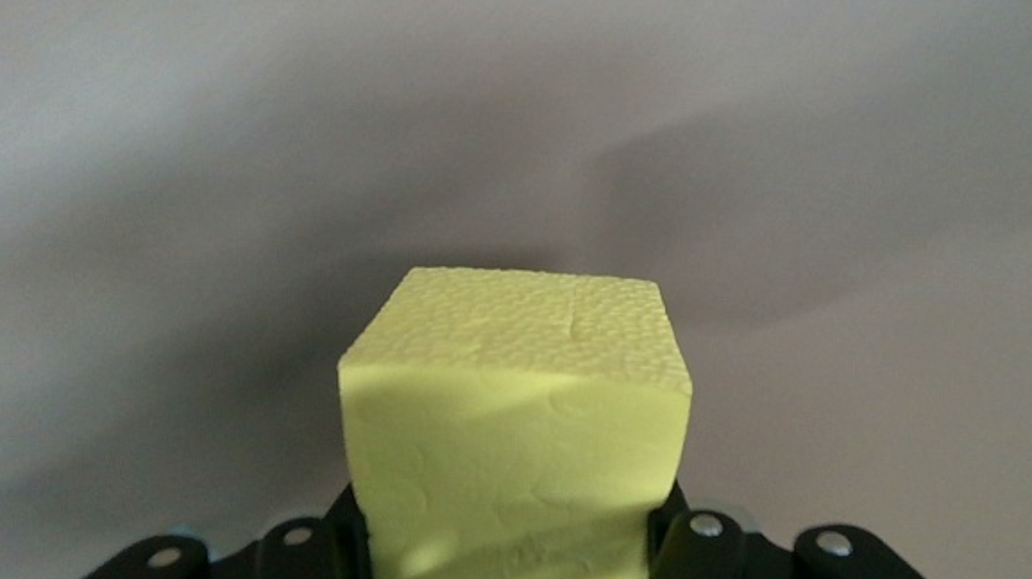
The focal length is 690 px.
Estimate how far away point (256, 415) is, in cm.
26.7
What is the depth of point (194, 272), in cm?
24.9
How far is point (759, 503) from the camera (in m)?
0.277
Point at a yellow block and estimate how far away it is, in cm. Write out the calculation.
Location: (516, 401)
Endpoints: (347, 450), (680, 450)
Size in pixels = 680 - 347 = 333 px
Real size: about 5.5 cm
Distance from the camera = focal length * real size / size in pixels = 690 * 5.5 / 333 = 11.4 cm
